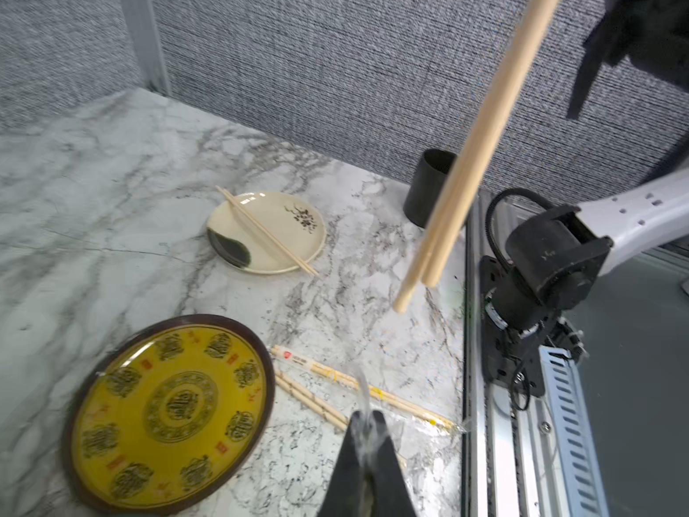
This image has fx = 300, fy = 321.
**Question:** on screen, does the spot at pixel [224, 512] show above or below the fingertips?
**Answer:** Below

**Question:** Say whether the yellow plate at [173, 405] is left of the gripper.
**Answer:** Yes

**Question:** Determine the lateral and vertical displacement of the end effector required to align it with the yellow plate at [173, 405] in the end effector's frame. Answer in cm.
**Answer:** 15.7 cm to the left; 12.7 cm down

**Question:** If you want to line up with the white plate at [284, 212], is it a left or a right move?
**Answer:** Left

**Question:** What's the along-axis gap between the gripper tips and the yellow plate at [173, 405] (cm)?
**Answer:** ~10.6 cm

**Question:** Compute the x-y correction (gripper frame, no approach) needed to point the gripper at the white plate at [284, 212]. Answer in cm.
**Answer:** 11.0 cm to the left; 5.2 cm down

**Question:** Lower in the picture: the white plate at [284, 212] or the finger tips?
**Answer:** The finger tips

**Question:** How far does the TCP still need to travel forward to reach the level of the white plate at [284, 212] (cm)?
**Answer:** ~34.9 cm

